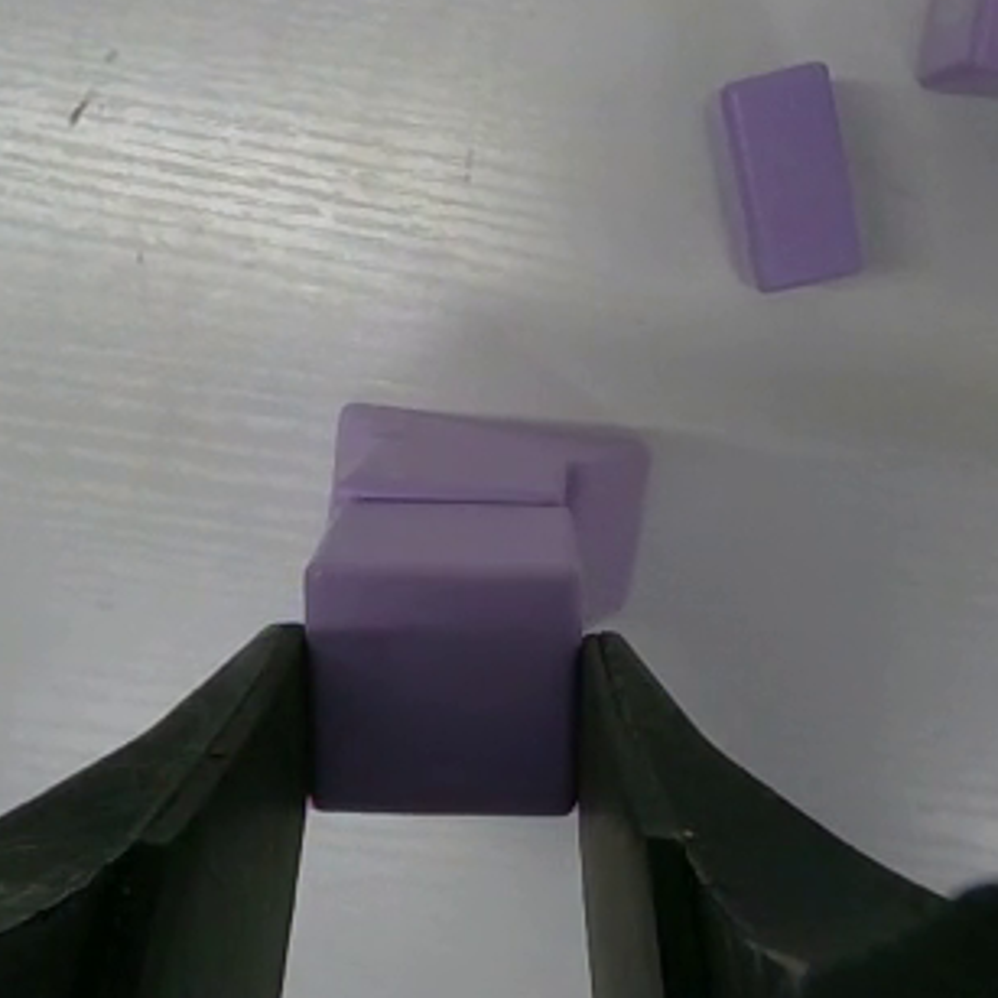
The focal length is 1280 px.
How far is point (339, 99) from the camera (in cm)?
20.7
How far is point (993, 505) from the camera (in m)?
0.214
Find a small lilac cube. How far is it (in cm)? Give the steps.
Pixel: (778, 118)
Opposite edges: (769, 75), (803, 283)
Span in the image = √((803 - 769)² + (283 - 75)²) = 211 px
Real span ≈ 2.9 cm
Depth = focal length · real span / span in the image = 1280 · 2.9 / 211 = 17.6 cm
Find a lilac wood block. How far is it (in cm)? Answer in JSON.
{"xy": [394, 456], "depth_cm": 20.5}
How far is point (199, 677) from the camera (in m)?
0.232
